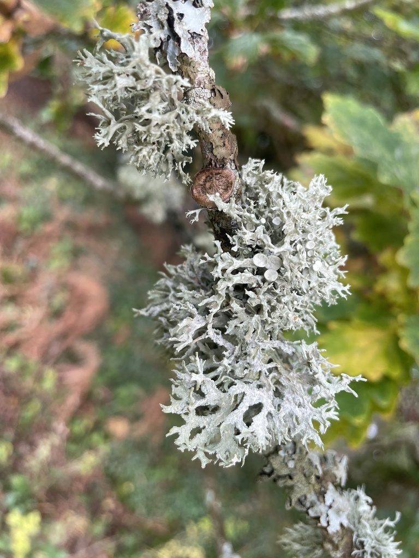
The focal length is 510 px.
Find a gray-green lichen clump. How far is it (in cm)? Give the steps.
Pixel: (253, 323)
Endpoints: (227, 464), (280, 176)
Apparent size = √((280 - 227)² + (464 - 176)²) = 293 px
Real size ≈ 8.0 cm
Distance from the camera = focal length · real size / apparent size = 510 · 8.0 / 293 = 13.9 cm
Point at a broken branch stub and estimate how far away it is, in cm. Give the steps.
Pixel: (213, 186)
Endpoints: (192, 196), (235, 174)
Apparent size = √((235 - 192)² + (196 - 174)²) = 48 px
Real size ≈ 1.3 cm
Distance from the camera = focal length · real size / apparent size = 510 · 1.3 / 48 = 13.8 cm
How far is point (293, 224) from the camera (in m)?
0.135
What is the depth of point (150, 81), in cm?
11.8
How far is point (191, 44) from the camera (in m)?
0.127
